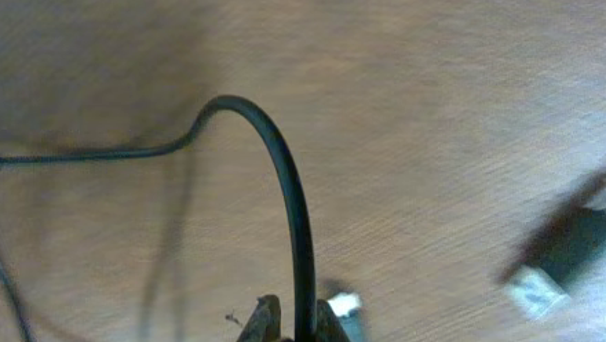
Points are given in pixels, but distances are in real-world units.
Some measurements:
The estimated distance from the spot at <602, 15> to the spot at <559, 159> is 4.5 centimetres.
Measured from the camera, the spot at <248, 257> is 17.7 centimetres away.
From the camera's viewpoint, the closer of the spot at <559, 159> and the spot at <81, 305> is the spot at <559, 159>.
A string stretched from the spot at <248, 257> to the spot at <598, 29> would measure 14.2 centimetres.
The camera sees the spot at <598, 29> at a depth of 13.3 centimetres.
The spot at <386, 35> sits 14.7 centimetres from the camera.
